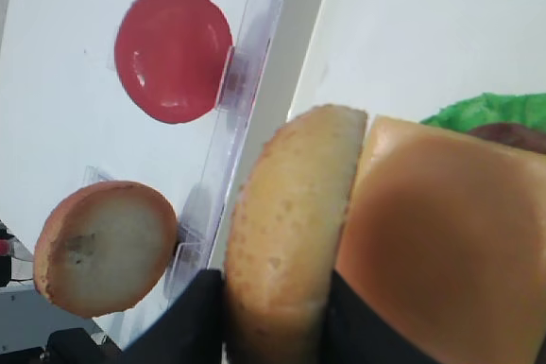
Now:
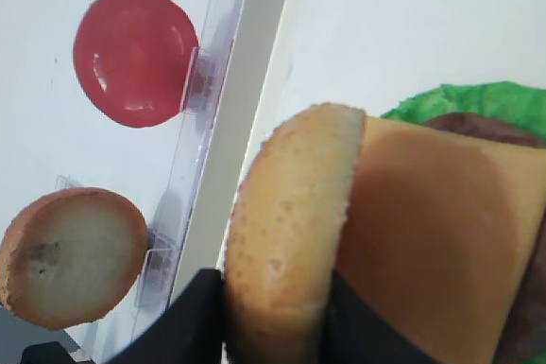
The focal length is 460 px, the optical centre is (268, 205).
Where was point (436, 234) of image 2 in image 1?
[478, 242]
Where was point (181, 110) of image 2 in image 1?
[215, 107]
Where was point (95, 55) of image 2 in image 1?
[136, 52]
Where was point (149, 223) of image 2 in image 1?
[178, 217]
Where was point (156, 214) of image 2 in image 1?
[185, 208]
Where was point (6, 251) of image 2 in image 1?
[46, 242]
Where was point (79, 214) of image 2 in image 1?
[115, 207]
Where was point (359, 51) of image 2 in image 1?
[397, 55]
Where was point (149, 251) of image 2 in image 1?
[181, 245]
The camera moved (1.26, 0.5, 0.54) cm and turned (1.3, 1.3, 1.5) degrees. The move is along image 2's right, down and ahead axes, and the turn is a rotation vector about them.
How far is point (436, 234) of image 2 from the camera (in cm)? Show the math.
Same point in image 1: (478, 242)
Lens distortion: small
Corrected for the turn = (478, 242) rotated by (-1.3, -1.3, -1.5) degrees = (467, 247)
Shift in x = 467 - 436 = 31 px
Pixels from centre = 467 - 268 = 199 px
Depth = (focal length * move right - pixels from centre * move ahead) / shift = (460 * 1.26 - 199 * 0.54) / 31 = (579.6 - 107.46) / 31 = 472.14 / 31 = 15.2 cm
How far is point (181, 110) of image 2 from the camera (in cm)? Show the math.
Same point in image 1: (215, 107)
Lens distortion: small
Corrected for the turn = (215, 107) rotated by (-1.3, -1.3, -1.5) degrees = (202, 119)
Shift in x = 202 - 181 = 21 px
Pixels from centre = 202 - 268 = -66 px
Depth = (focal length * move right - pixels from centre * move ahead) / shift = (460 * 1.26 - (-66) * 0.54) / 21 = (579.6 - (-35.64)) / 21 = 615.24 / 21 = 29.3 cm
